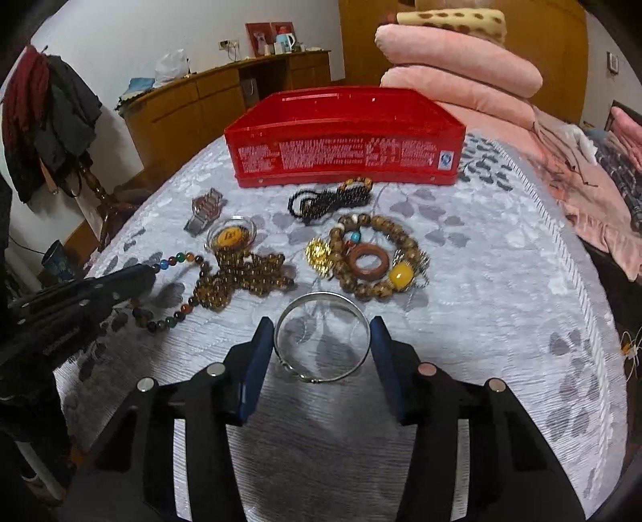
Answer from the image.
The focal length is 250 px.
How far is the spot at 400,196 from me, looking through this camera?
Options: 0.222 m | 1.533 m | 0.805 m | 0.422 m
0.222 m
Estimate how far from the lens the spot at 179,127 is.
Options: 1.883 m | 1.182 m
1.182 m
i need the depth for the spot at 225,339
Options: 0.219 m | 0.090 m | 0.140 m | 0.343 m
0.140 m
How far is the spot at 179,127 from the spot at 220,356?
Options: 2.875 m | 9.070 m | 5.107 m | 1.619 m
1.619 m
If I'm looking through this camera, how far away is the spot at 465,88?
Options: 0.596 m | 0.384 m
0.596 m
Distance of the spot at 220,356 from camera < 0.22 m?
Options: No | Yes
Yes
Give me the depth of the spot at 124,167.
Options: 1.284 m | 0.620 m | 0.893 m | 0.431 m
1.284 m
